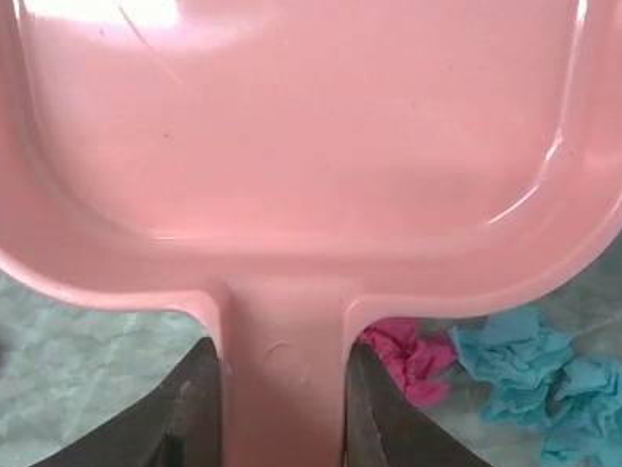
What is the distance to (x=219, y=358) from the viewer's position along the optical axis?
129mm

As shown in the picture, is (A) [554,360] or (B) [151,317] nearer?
(A) [554,360]

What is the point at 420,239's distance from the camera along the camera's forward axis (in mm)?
152

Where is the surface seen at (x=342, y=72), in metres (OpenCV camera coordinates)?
(0.007, -0.034, 0.148)

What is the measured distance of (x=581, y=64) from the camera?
14.5 centimetres

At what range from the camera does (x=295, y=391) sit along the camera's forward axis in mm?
133

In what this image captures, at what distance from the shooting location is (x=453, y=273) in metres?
0.142

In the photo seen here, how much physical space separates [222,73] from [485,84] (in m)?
0.056

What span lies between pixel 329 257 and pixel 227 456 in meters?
0.048

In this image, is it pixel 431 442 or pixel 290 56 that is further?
pixel 290 56

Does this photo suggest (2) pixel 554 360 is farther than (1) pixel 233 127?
Yes

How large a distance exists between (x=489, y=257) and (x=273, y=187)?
0.049 metres

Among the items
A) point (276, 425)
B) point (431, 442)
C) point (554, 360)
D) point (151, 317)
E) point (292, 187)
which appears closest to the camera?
point (431, 442)

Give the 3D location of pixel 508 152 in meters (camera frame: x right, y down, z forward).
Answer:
(0.043, -0.017, 0.150)

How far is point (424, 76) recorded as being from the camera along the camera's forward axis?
0.148m

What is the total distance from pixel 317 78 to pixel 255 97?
14mm

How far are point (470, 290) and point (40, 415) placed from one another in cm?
21.2

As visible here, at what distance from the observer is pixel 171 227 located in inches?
6.05

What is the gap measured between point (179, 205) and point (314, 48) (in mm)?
45

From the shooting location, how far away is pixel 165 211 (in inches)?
6.03

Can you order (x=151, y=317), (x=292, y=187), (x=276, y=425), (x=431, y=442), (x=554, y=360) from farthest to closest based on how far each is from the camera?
(x=151, y=317) → (x=554, y=360) → (x=292, y=187) → (x=276, y=425) → (x=431, y=442)

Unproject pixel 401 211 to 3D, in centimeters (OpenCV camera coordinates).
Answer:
(2.0, -0.5, 15.3)

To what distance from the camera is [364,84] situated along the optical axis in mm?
149
